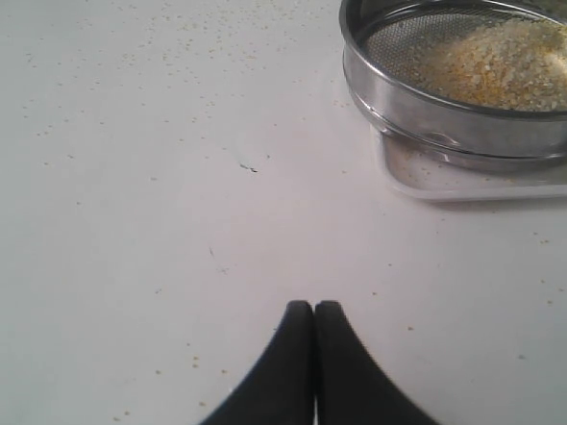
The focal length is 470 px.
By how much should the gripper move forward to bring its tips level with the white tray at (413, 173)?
It's 19.5 centimeters.

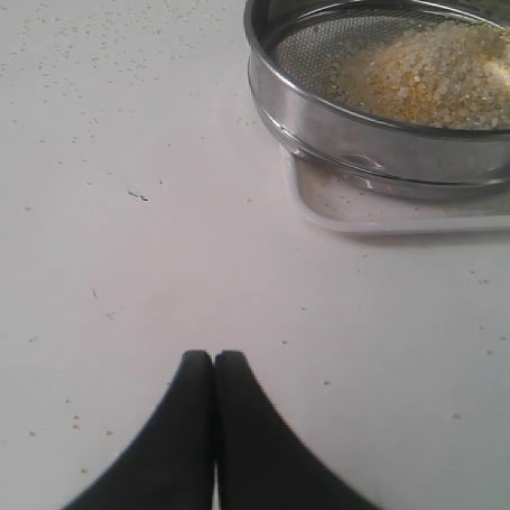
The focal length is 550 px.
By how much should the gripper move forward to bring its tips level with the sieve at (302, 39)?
It's 30.9 centimeters.

